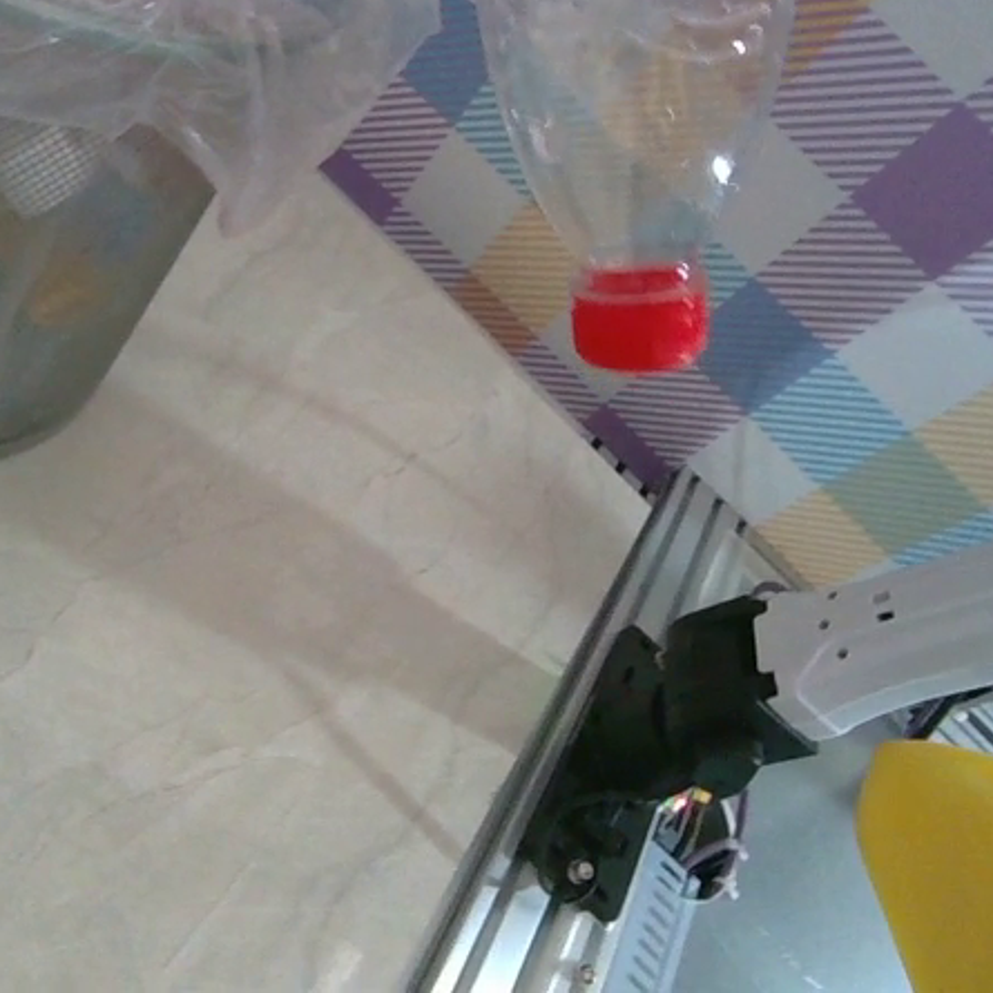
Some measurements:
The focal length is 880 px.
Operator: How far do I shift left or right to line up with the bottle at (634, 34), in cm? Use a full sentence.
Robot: For the fingers to line up with the bottle at (634, 34), the hand should shift 4.5 cm to the right.
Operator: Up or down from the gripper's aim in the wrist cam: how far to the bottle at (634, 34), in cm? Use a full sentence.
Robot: To line the gripper up with the bottle at (634, 34) in its own frame, it must move 7.2 cm up.
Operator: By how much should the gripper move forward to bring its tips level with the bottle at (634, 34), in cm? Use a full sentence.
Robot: In the gripper's forward direction, the gap from the tips to the bottle at (634, 34) measures 12.8 cm.
